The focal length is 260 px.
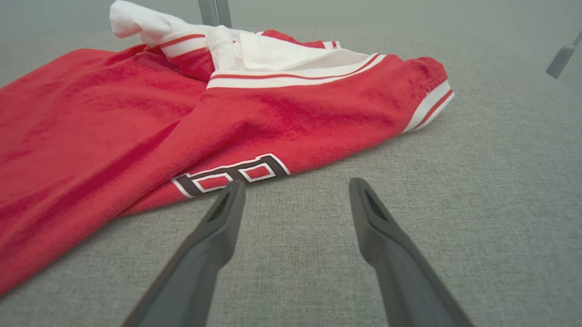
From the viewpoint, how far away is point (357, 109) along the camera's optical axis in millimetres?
186

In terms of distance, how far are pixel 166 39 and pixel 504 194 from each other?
0.281m

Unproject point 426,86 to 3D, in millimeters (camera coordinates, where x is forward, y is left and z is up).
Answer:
(196, -101, 57)

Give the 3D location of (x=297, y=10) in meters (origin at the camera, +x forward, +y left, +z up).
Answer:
(0.673, -0.017, 0.393)

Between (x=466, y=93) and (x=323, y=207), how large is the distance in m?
0.198

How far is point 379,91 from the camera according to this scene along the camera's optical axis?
197mm

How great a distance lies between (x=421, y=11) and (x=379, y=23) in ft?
0.348

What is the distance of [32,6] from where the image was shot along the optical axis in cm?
62.6

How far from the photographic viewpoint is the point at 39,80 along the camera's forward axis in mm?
237

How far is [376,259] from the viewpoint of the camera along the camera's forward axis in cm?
7.8

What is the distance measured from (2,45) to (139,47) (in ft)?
0.889

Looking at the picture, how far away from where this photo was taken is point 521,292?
133mm

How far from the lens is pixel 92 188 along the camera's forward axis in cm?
15.6

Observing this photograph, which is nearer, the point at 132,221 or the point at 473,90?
the point at 132,221

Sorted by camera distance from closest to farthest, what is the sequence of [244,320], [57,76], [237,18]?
[244,320] < [57,76] < [237,18]

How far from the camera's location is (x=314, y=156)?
0.177 metres

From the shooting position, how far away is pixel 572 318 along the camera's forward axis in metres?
0.125

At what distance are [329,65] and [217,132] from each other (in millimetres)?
123

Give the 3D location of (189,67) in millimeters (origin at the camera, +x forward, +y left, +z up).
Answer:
(230, 90, 85)

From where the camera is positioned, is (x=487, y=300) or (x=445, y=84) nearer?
(x=487, y=300)

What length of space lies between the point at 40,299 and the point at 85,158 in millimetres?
90

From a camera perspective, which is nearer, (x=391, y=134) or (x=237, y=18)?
(x=391, y=134)

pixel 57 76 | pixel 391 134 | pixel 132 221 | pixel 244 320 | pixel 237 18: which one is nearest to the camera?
pixel 244 320
